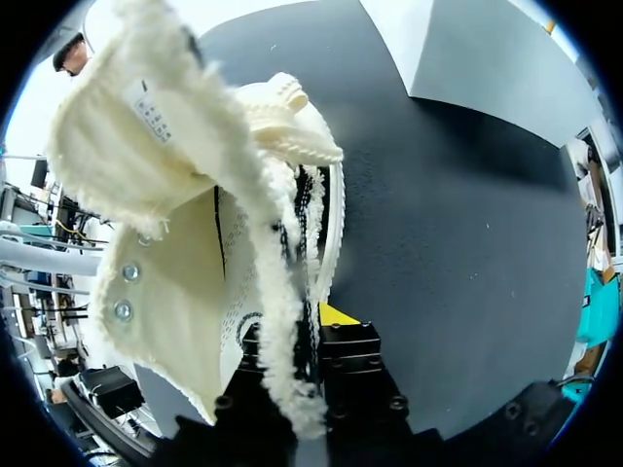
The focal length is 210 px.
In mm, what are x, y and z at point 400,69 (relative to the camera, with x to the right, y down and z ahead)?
(91, -170, 149)

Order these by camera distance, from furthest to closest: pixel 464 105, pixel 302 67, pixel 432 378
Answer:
1. pixel 302 67
2. pixel 464 105
3. pixel 432 378

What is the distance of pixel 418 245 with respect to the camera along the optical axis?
129mm

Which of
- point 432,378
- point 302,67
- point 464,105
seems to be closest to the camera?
point 432,378

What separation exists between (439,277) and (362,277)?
0.057m

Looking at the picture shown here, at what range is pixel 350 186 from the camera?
142 millimetres

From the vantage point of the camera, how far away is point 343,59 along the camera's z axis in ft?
0.537

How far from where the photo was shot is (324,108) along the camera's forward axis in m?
0.155

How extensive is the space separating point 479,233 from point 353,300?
0.112 meters

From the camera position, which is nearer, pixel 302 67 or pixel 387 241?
pixel 387 241

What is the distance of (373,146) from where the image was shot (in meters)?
0.144

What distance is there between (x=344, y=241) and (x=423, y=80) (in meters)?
0.160

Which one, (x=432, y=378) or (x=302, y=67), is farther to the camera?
(x=302, y=67)

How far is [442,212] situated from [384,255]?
0.056 metres

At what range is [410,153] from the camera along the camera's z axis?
0.139 m

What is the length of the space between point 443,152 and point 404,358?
0.164 meters

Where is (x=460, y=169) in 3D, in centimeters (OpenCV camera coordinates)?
(12.1, -5.1, 13.0)

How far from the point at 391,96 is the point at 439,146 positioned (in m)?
0.064

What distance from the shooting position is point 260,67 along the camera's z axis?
0.592 feet

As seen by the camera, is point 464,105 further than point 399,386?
Yes

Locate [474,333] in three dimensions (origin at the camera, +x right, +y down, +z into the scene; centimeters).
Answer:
(12.8, 8.1, 10.9)

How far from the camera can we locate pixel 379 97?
150 millimetres

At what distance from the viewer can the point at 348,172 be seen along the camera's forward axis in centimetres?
14.4
